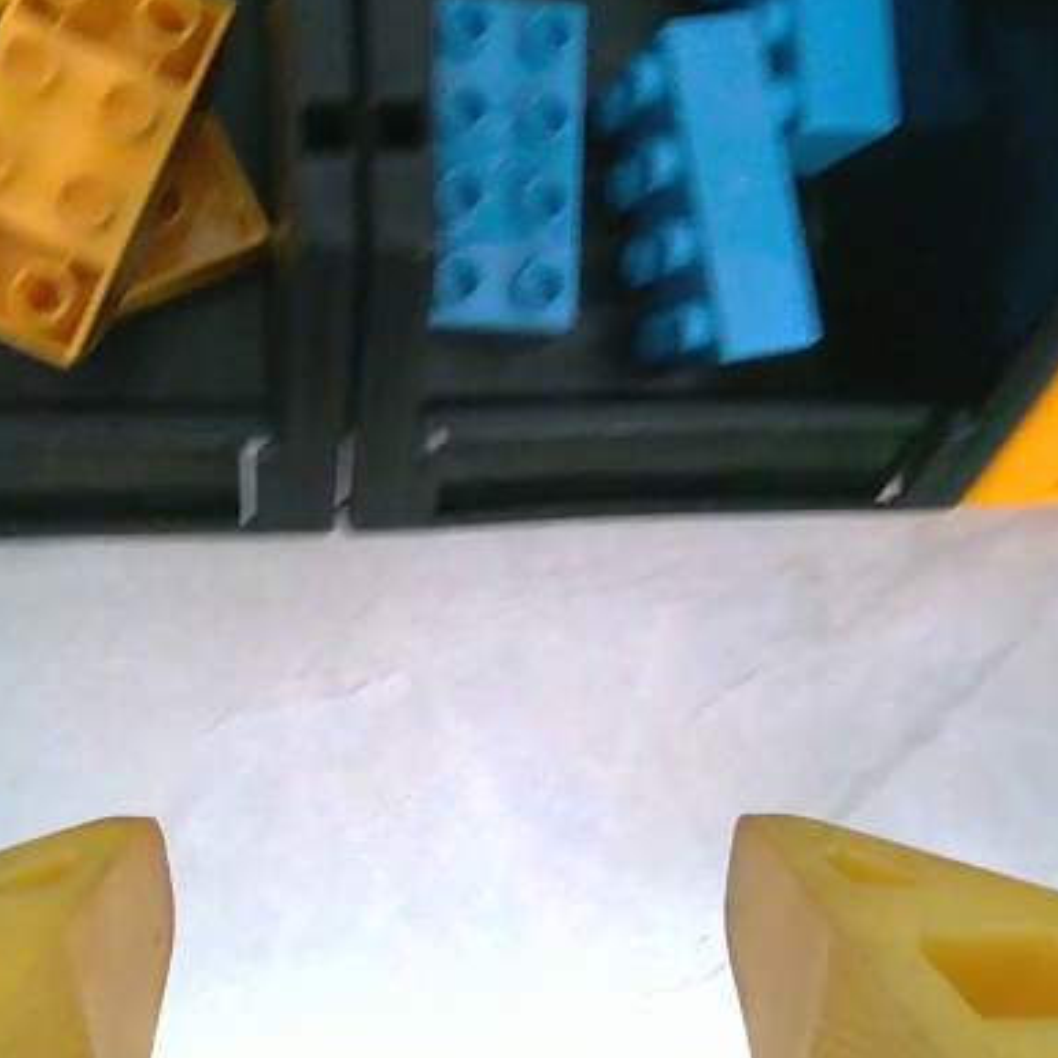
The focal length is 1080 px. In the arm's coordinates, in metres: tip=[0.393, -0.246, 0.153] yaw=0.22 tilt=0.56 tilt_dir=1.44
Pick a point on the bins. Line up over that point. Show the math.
Bins: pixel (305, 467)
Where the gripper would land: (308, 686)
Error right in the picture ≈ -0.005 m
Error up in the picture ≈ 0.040 m
Picture right, in the arm's axes = (cos(yaw), sin(yaw)) = (cos(0.22), sin(0.22)) = (0.976, 0.218)
Picture up, in the arm's axes = (-sin(yaw), cos(yaw)) = (-0.218, 0.976)
Move = error right · picture right + error up · picture up = -0.005 · (0.976, 0.218) + 0.040 · (-0.218, 0.976) = (-0.014, 0.038) m
Goal = tip + move = (0.393, -0.246) + (-0.014, 0.038) = (0.379, -0.208) m
Length of the move = √((-0.014)² + 0.038²) = 0.040 m
Already lined up (within 0.02 m)? 0.040 ≥ 0.02, so no
